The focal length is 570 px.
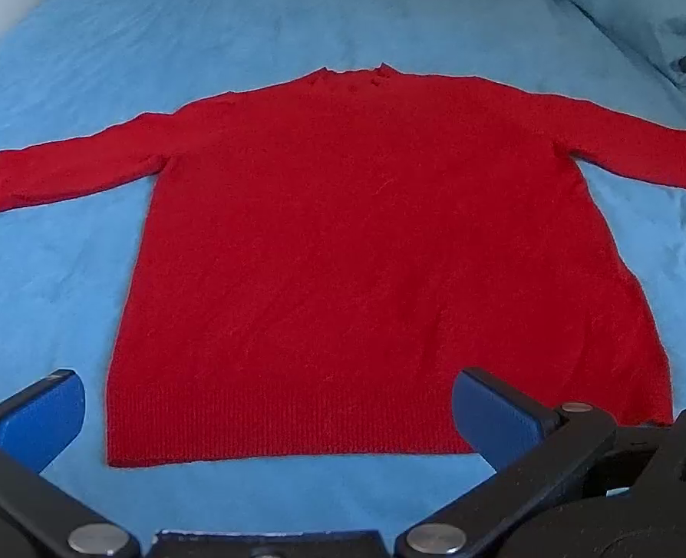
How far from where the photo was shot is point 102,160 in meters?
0.552

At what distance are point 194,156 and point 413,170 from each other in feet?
0.713

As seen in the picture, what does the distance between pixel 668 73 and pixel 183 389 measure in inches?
31.55

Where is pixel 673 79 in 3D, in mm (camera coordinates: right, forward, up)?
(511, 720, 289)

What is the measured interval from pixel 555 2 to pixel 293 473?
3.359 feet

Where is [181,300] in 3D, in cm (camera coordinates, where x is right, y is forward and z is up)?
(-11.9, 41.0, -1.7)

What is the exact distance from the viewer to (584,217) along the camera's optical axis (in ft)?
1.624

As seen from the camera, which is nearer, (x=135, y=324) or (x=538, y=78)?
(x=135, y=324)

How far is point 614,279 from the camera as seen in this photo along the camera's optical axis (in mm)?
439

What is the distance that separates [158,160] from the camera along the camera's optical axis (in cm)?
54.7

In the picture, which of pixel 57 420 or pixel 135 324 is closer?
pixel 57 420

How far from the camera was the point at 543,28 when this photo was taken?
2.869 feet

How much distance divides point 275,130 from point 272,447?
0.365m

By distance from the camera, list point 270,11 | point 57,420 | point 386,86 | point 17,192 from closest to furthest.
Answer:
1. point 57,420
2. point 17,192
3. point 386,86
4. point 270,11

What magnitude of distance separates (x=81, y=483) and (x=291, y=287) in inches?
8.11

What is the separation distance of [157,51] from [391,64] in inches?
14.72

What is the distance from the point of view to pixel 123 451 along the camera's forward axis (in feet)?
1.056

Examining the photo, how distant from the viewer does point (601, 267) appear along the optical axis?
44.9 cm

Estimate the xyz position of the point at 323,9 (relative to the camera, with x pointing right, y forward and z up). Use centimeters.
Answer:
(-2.5, 93.5, 47.9)

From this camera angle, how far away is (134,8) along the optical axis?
39.03 inches

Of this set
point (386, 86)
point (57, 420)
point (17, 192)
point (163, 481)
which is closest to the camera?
point (57, 420)

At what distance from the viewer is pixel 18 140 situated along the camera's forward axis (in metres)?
0.624

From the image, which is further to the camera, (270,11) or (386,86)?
(270,11)
